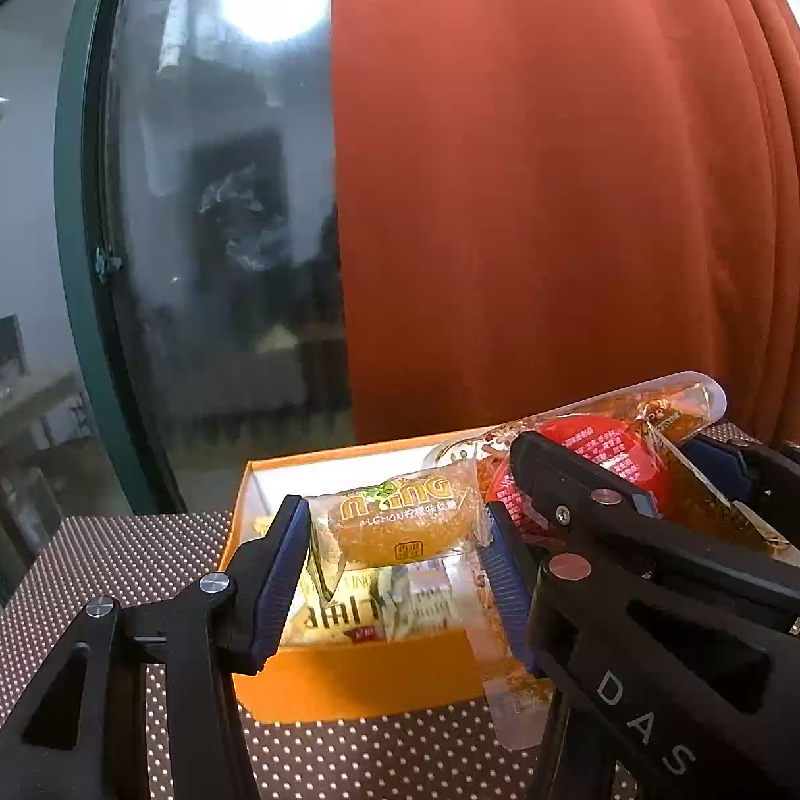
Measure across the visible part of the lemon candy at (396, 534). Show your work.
Real size ≈ 2.4 cm
Opposite edges: (383, 481), (404, 563)
Apparent size = √((404 - 383)² + (563 - 481)²) = 85 px
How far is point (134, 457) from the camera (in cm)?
58.1
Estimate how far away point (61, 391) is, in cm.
63.4
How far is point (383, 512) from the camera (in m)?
0.105
